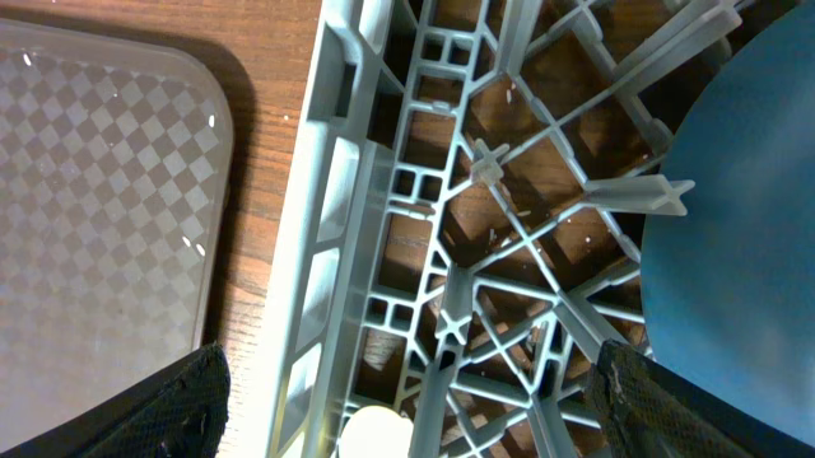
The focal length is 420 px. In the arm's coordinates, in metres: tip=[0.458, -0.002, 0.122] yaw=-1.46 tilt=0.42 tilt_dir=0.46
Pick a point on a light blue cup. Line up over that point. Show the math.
Light blue cup: pixel (729, 256)
Spot straight below the gripper: (438, 289)
Gap right in the picture ≈ 0.090 m
Gap up in the picture ≈ 0.026 m
Picture right, in the arm's axes = (cos(yaw), sin(yaw)) = (cos(-1.46), sin(-1.46)) = (0.111, -0.994)
Picture up, in the arm's axes = (-sin(yaw), cos(yaw)) = (0.994, 0.111)
Move = gap right * picture right + gap up * picture up = 0.090 * (0.111, -0.994) + 0.026 * (0.994, 0.111) = (0.036, -0.087) m
Target = tip + move = (0.458, -0.002) + (0.036, -0.087) = (0.494, -0.089) m
Distance to move = sqrt(0.036^2 + (-0.087)^2) = 0.094 m
Already lined up (within 0.02 m)? 0.094 >= 0.02, so no
